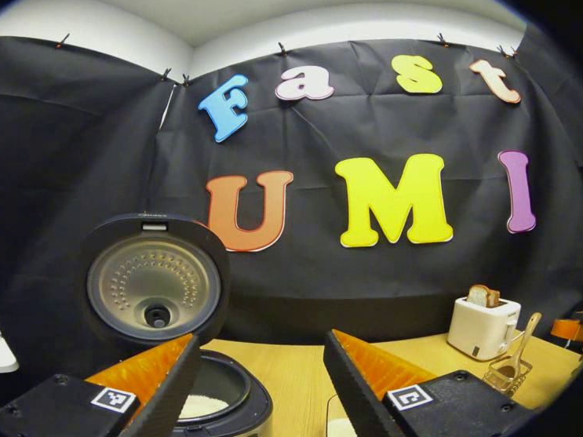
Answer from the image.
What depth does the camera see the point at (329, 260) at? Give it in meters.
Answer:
0.693 meters
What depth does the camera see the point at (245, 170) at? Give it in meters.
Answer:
0.839 meters
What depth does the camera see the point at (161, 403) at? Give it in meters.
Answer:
0.061 meters
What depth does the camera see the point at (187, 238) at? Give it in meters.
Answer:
0.294 meters
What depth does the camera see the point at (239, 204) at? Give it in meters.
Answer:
0.816 meters
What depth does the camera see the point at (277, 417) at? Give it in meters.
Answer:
0.311 meters
